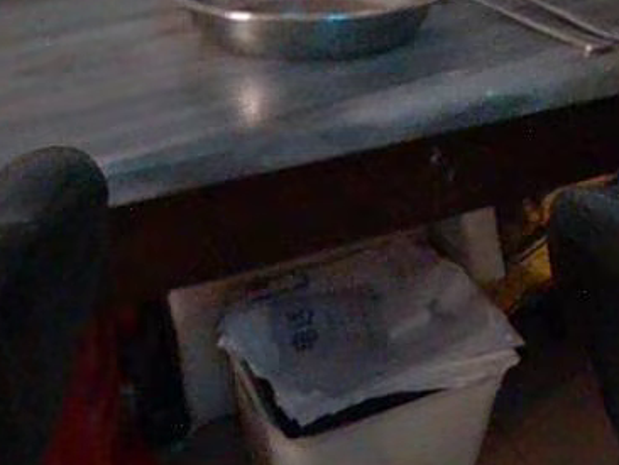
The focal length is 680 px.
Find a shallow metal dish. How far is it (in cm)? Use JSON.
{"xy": [296, 2], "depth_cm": 41.5}
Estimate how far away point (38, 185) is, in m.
0.08
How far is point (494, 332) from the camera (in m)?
0.82
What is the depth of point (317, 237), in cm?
31.1
